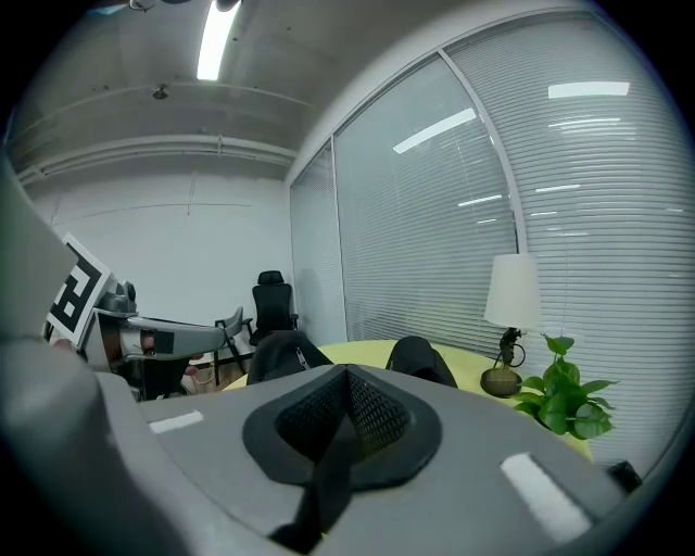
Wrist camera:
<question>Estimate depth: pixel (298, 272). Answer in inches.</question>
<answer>That's 81.6 in.</answer>
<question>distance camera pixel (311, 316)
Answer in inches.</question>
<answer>The camera is 72.9 in from pixel (311, 316).</answer>
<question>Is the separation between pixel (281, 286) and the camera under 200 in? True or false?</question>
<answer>true</answer>
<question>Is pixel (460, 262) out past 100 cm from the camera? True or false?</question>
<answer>false</answer>
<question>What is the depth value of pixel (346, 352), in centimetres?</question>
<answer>Estimated at 78.7 cm.</answer>
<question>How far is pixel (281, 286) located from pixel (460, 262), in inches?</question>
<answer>The distance is about 81.7 in.</answer>
